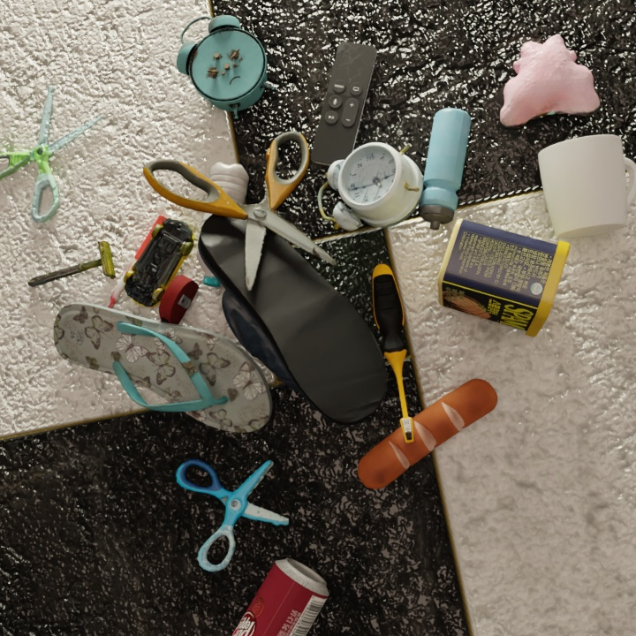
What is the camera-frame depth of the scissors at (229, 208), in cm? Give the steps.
Opposite edges: (148, 183), (308, 146)
Actual span across the view ≈ 17.5 cm
Span in pixels = √((308 - 148)² + (183 - 146)²) = 164 px
Focal length ≈ 810 px
Depth = focal length × actual span / span in pixels = 810 × 17.5 / 164 = 86.4 cm
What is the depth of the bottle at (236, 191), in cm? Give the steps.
Opposite edges: (229, 163), (221, 287)
Actual span across the view ≈ 13.8 cm
Span in pixels = √((229 - 221)² + (287 - 163)²) = 124 px
Depth = focal length × actual span / span in pixels = 810 × 13.8 / 124 = 90.1 cm
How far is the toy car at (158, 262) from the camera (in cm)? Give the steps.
Opposite edges: (183, 221), (135, 301)
Actual span across the view ≈ 10.5 cm
Span in pixels = √((183 - 135)² + (301 - 221)²) = 93 px
Depth = focal length × actual span / span in pixels = 810 × 10.5 / 93 = 91.5 cm
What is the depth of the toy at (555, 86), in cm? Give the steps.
Opposite edges: (503, 98), (599, 98)
Actual span across the view ≈ 10.2 cm
Span in pixels = 599 - 503 = 96 px
Depth = focal length × actual span / span in pixels = 810 × 10.2 / 96 = 86.1 cm
